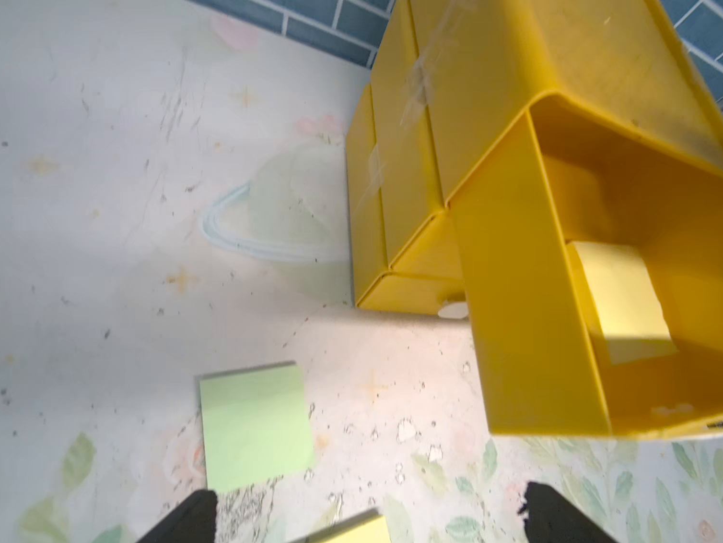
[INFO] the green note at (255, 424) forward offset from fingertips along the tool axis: 12.5 cm
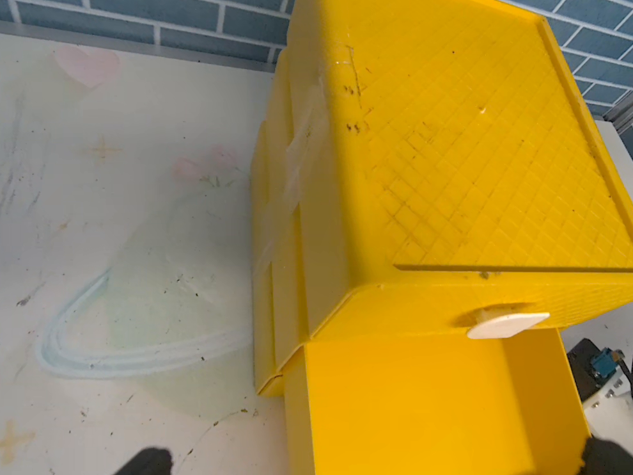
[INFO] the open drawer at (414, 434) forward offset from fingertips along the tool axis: 13.8 cm
